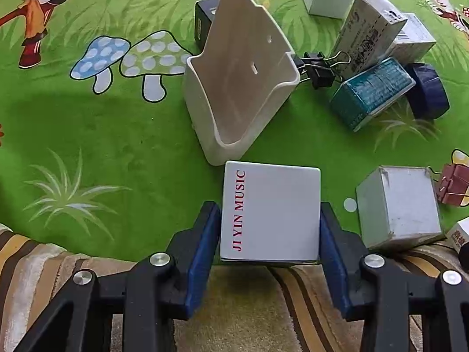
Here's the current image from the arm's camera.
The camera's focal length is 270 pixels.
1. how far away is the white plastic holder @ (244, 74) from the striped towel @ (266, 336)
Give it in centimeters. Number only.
12.4
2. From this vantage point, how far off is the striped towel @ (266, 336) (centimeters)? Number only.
8.8
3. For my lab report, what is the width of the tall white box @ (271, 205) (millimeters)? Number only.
38
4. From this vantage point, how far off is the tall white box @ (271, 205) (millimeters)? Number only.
103
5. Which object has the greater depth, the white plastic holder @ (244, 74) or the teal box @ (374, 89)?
teal box
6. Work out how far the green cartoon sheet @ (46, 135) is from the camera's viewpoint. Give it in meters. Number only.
0.146
